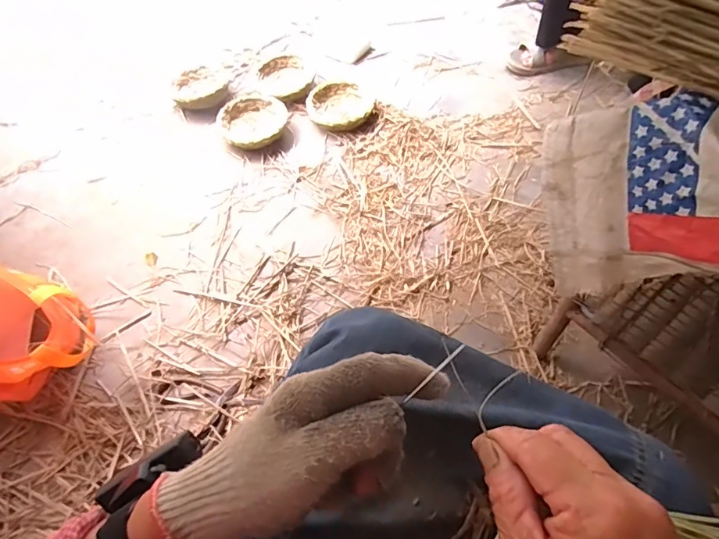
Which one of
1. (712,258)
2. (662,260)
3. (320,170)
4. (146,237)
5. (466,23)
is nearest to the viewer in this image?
(712,258)

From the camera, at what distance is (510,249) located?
102.8 centimetres

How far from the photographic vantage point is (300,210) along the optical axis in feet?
3.659

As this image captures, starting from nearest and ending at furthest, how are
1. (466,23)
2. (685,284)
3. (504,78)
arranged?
(685,284) < (504,78) < (466,23)

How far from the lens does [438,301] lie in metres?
0.968

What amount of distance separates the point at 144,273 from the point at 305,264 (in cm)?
36.6

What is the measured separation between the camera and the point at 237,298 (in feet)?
3.207

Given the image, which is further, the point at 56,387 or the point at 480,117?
the point at 480,117

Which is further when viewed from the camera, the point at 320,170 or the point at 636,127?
the point at 320,170

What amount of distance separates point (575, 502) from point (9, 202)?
146.9 centimetres

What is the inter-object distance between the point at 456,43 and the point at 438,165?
1.795 ft

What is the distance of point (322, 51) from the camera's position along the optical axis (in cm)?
145.8

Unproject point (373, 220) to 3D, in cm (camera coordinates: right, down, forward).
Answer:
(2.9, -11.4, 108.5)

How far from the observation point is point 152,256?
104.3 cm

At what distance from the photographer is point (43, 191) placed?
1.214 metres

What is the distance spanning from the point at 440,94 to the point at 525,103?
0.770 ft

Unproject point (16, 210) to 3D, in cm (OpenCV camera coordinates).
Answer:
(-90.8, -15.6, 117.4)

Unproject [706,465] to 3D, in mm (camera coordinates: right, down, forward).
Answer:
(544, 310, 767)

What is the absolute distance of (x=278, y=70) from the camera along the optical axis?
1.368 m

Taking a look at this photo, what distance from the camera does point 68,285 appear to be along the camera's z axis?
3.347ft

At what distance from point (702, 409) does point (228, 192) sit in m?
1.020

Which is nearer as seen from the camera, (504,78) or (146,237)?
(146,237)

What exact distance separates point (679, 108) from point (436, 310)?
0.543 m
